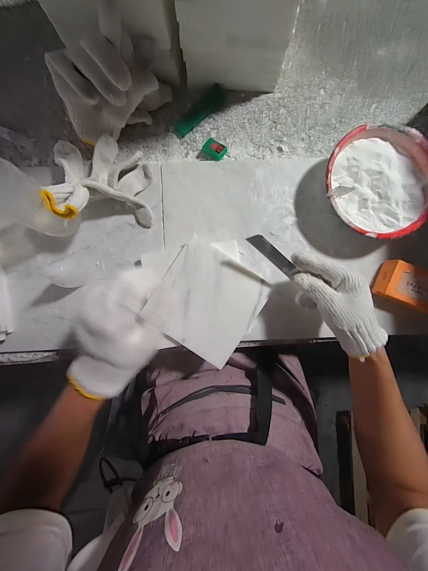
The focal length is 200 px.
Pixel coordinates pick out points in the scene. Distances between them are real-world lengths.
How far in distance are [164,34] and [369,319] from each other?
463 millimetres

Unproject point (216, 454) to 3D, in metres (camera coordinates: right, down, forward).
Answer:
(0.003, 0.204, 0.244)

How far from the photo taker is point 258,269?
34.4 cm

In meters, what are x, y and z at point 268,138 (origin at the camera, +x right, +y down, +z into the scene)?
(0.095, -0.258, 0.353)

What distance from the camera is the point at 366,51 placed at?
0.36m

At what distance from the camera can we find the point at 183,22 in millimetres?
266

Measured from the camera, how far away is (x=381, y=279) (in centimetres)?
33.3

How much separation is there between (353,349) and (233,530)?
0.22 metres

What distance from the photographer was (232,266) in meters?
0.31

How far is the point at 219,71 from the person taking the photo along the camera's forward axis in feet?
1.06

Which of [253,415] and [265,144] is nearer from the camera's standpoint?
[253,415]

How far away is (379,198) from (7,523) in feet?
1.97

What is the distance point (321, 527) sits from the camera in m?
0.16

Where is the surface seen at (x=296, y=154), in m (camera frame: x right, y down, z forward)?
(0.145, -0.229, 0.353)

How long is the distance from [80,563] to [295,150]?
0.59m

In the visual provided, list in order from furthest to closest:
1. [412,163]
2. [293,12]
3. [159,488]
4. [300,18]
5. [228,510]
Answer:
[300,18]
[412,163]
[293,12]
[159,488]
[228,510]

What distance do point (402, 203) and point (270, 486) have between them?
416 millimetres

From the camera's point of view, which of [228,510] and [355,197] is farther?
[355,197]

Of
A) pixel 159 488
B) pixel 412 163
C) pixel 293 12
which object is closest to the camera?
pixel 159 488

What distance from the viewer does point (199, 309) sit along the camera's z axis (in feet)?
1.02

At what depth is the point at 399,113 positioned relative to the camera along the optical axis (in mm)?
356

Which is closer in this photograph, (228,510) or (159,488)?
(228,510)

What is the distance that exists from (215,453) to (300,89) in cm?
58.0
